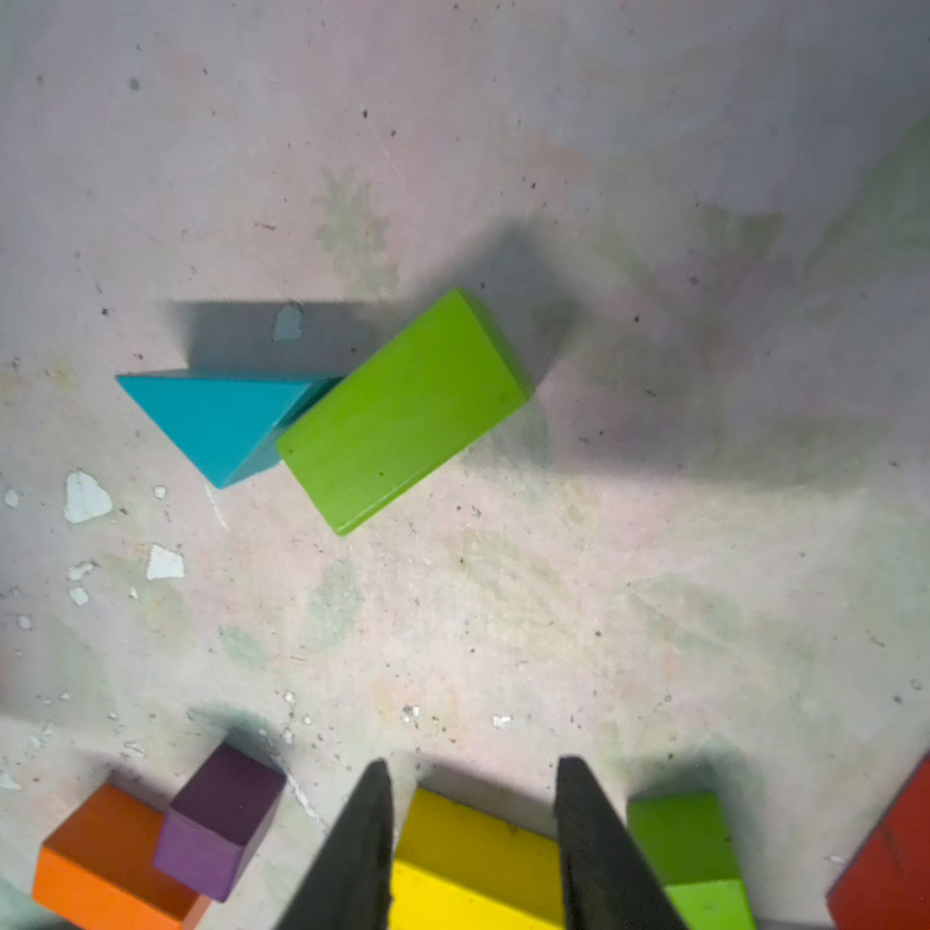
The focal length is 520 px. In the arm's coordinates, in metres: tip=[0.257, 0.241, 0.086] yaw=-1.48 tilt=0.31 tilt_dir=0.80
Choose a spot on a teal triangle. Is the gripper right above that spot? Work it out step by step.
Teal triangle: at (221, 418)
Where the gripper would land: (509, 591)
Error right in the picture ~ -0.073 m
Error up in the picture ~ 0.053 m
Picture right, in the arm's axes = (cos(yaw), sin(yaw)) = (cos(-1.48), sin(-1.48)) = (0.091, -0.996)
Picture up, in the arm's axes = (-sin(yaw), cos(yaw)) = (0.996, 0.091)
Move = error right * picture right + error up * picture up = -0.073 * (0.091, -0.996) + 0.053 * (0.996, 0.091) = (0.046, 0.078) m
New position = tip + move = (0.257, 0.241) + (0.046, 0.078) = (0.303, 0.319) m
Distance to move = sqrt(0.046**2 + 0.078**2) = 0.091 m
Lined up (within 0.02 m)? 0.091 >= 0.02, so no
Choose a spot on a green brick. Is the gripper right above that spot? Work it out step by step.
Green brick: at (443, 382)
Where the gripper would land: (509, 591)
Error right in the picture ~ -0.013 m
Error up in the picture ~ 0.062 m
Picture right, in the arm's axes = (cos(yaw), sin(yaw)) = (cos(-1.48), sin(-1.48)) = (0.091, -0.996)
Picture up, in the arm's axes = (-sin(yaw), cos(yaw)) = (0.996, 0.091)
Move = error right * picture right + error up * picture up = -0.013 * (0.091, -0.996) + 0.062 * (0.996, 0.091) = (0.061, 0.019) m
New position = tip + move = (0.257, 0.241) + (0.061, 0.019) = (0.318, 0.260) m
Distance to move = sqrt(0.061**2 + 0.019**2) = 0.064 m
Lined up (within 0.02 m)? 0.064 >= 0.02, so no
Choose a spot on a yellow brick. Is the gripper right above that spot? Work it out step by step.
Yellow brick: at (474, 869)
Where the gripper would land: (509, 591)
Error right in the picture ~ -0.006 m
Error up in the picture ~ -0.082 m
Picture right, in the arm's axes = (cos(yaw), sin(yaw)) = (cos(-1.48), sin(-1.48)) = (0.091, -0.996)
Picture up, in the arm's axes = (-sin(yaw), cos(yaw)) = (0.996, 0.091)
Move = error right * picture right + error up * picture up = -0.006 * (0.091, -0.996) + (-0.082) * (0.996, 0.091) = (-0.082, -0.001) m
New position = tip + move = (0.257, 0.241) + (-0.082, -0.001) = (0.175, 0.240) m
Distance to move = sqrt((-0.082)**2 + (-0.001)**2) = 0.082 m
Lined up (within 0.02 m)? 0.082 >= 0.02, so no
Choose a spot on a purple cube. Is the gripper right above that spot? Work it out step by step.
Purple cube: at (216, 824)
Where the gripper would land: (509, 591)
Error right in the picture ~ -0.093 m
Error up in the picture ~ -0.076 m
Picture right, in the arm's axes = (cos(yaw), sin(yaw)) = (cos(-1.48), sin(-1.48)) = (0.091, -0.996)
Picture up, in the arm's axes = (-sin(yaw), cos(yaw)) = (0.996, 0.091)
Move = error right * picture right + error up * picture up = -0.093 * (0.091, -0.996) + (-0.076) * (0.996, 0.091) = (-0.084, 0.086) m
New position = tip + move = (0.257, 0.241) + (-0.084, 0.086) = (0.173, 0.327) m
Distance to move = sqrt((-0.084)**2 + 0.086**2) = 0.120 m
Lined up (within 0.02 m)? 0.120 >= 0.02, so no
